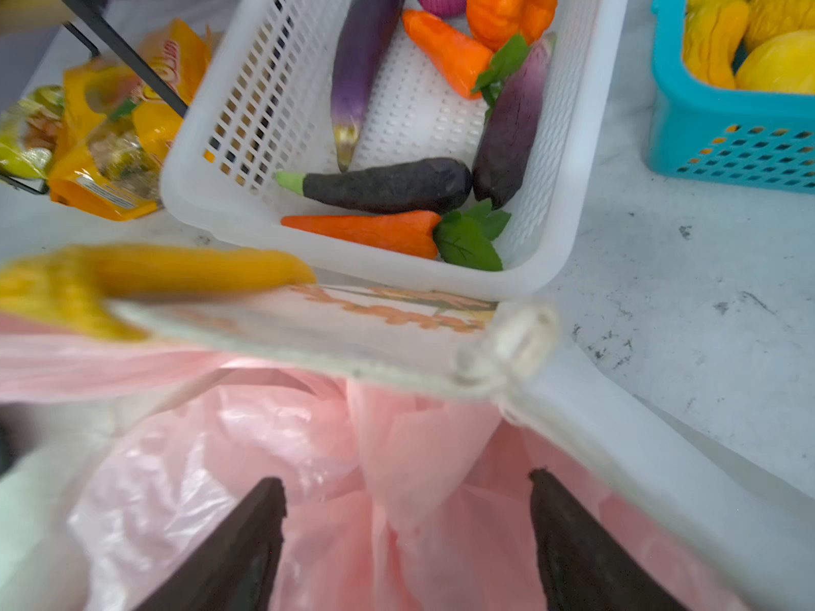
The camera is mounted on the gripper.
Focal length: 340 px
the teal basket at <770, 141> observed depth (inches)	8
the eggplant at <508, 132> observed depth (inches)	10
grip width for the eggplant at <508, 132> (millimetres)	36
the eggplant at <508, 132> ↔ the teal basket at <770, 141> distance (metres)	0.15
